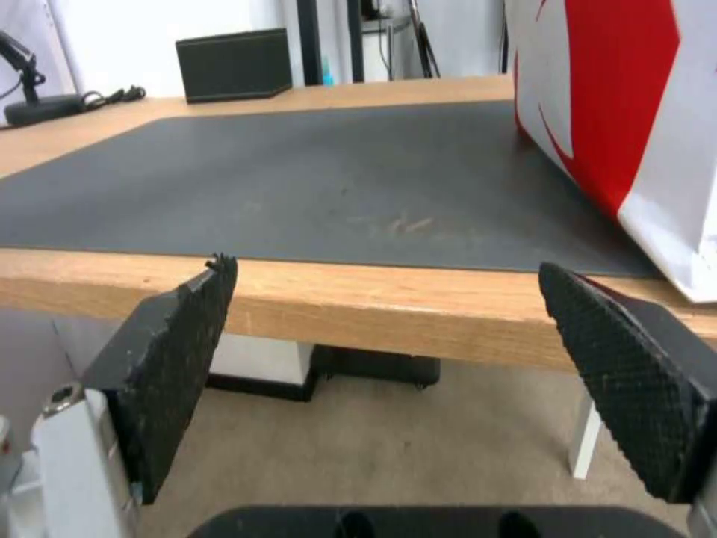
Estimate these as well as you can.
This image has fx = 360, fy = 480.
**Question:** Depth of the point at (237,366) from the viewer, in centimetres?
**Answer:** 130.3 cm

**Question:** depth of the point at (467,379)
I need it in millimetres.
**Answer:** 1254 mm

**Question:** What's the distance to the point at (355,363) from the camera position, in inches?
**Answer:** 51.4 in

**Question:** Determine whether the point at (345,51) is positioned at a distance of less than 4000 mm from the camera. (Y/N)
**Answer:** Y

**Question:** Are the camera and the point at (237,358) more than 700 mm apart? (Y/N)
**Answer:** Y

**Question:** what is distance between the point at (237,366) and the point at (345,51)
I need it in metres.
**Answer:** 1.009 m

